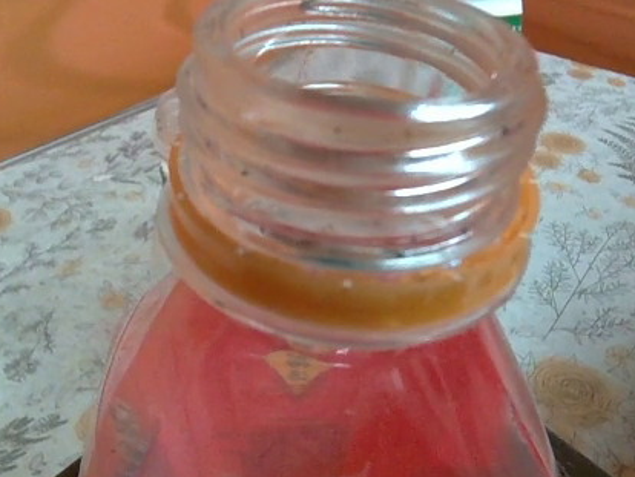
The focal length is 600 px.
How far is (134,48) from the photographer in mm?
596

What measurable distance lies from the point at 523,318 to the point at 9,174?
40.3cm

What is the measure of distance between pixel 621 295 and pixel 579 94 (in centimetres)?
31.7

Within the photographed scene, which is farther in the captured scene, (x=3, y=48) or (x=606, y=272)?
(x=3, y=48)

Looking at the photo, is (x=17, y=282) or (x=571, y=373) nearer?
(x=571, y=373)

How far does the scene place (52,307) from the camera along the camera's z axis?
0.362 meters

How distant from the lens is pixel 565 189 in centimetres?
47.8

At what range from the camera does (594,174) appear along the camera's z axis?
1.634ft

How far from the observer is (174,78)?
0.648 metres

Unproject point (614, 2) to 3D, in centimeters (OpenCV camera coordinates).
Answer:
(34.2, -27.2, 68.5)

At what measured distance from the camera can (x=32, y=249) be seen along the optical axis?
0.406 meters

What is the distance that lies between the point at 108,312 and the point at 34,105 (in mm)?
276

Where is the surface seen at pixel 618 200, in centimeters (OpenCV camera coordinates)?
(23.7, -3.0, 46.7)

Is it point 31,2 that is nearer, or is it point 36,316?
point 36,316

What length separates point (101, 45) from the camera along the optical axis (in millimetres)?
568

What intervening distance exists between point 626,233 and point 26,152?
504 millimetres

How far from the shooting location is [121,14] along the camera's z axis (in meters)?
0.573

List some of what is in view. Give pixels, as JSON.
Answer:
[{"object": "red bottle", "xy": [319, 399]}]
